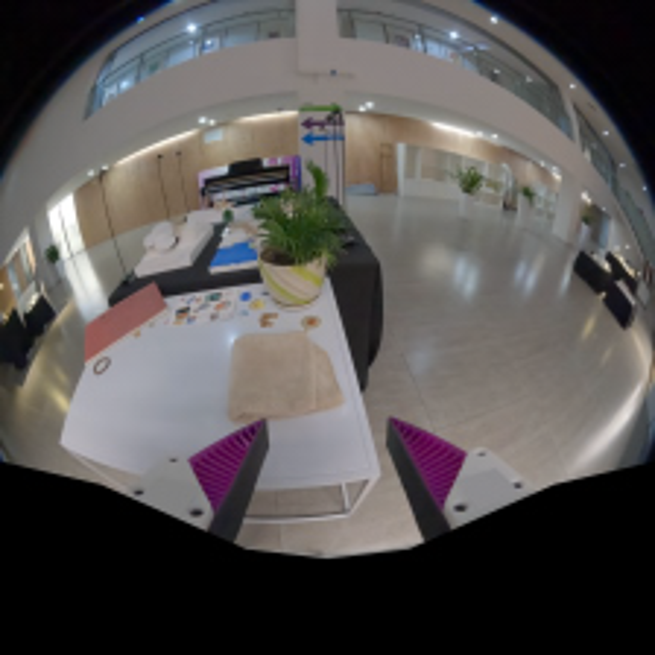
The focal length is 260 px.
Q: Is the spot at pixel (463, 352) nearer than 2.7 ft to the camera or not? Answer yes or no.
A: no
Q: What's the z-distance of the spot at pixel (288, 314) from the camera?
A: 2.2 ft
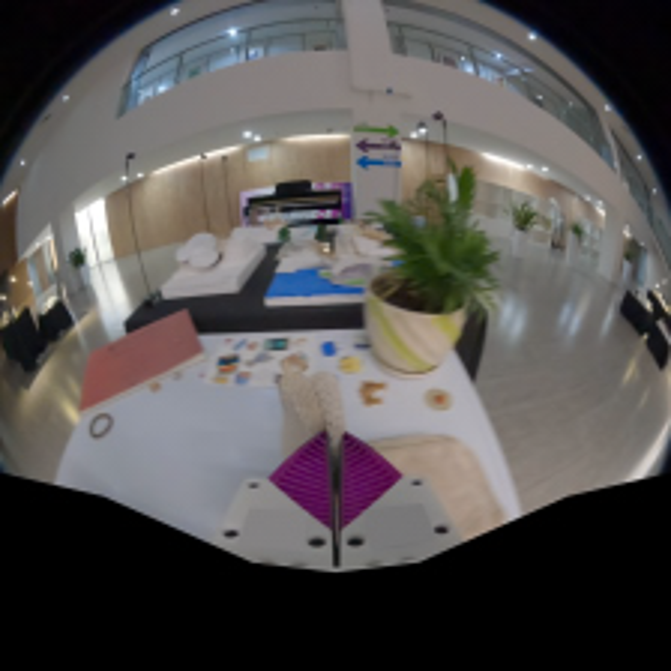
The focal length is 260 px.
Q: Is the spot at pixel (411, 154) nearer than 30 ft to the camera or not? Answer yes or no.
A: yes
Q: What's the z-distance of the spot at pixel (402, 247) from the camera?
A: 1.1 ft
